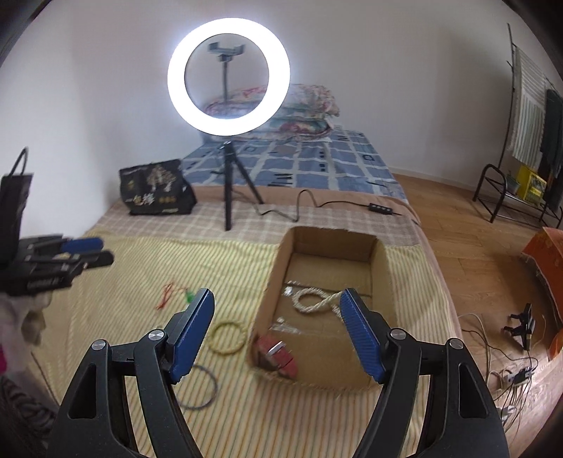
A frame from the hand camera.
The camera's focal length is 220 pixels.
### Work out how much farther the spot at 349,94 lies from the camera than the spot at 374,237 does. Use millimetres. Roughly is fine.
897 mm

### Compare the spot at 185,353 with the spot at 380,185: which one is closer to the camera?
the spot at 185,353

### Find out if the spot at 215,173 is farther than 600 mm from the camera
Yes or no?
yes

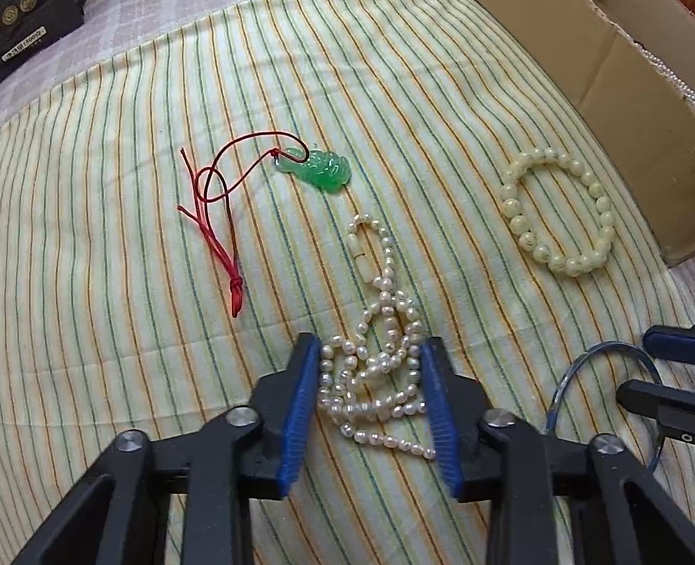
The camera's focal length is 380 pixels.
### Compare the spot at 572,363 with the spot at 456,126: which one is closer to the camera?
the spot at 572,363

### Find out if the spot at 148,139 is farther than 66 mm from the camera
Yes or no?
yes

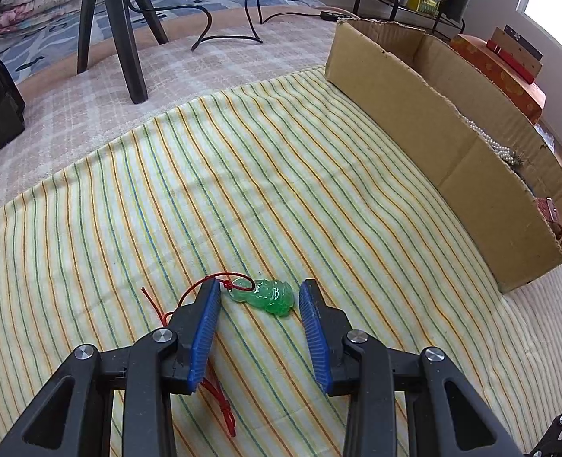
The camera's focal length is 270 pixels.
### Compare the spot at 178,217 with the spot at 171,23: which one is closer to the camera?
the spot at 178,217

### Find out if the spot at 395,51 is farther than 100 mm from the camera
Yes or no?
yes

